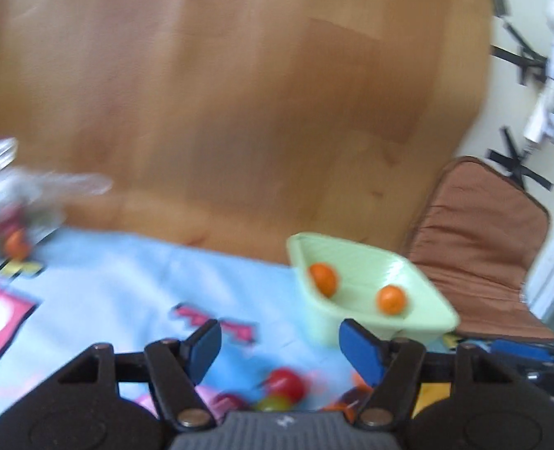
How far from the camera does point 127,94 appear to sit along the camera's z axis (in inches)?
13.11

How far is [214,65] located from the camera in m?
0.326

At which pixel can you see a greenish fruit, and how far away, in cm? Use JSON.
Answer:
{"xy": [273, 403], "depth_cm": 17.8}

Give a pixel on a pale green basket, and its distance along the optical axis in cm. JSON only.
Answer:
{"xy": [435, 300], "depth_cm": 32.0}

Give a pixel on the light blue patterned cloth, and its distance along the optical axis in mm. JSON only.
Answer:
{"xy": [120, 284], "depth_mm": 272}

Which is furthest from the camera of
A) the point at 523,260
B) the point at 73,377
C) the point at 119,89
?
the point at 523,260

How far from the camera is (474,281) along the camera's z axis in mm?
483

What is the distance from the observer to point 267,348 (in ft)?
0.830

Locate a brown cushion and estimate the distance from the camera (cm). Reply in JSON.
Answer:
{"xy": [480, 259], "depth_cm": 47.6}

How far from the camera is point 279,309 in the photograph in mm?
309

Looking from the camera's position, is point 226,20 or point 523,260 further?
point 523,260

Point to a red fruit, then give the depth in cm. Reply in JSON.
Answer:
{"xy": [286, 383], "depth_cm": 19.5}

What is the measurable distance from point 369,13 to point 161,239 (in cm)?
39.3

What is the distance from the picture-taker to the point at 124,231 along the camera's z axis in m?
0.372

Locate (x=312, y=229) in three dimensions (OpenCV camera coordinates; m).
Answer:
(0.051, 0.007, 0.448)

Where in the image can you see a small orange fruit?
(15, 244)

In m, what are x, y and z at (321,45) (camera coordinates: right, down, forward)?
(0.050, -0.214, 0.318)

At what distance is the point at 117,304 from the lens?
24.6 cm

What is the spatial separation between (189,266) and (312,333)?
0.513 ft

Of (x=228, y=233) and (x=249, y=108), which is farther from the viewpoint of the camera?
(x=228, y=233)

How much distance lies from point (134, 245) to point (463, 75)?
0.484 meters

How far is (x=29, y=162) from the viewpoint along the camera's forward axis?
348mm

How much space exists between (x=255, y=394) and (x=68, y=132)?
0.401 m
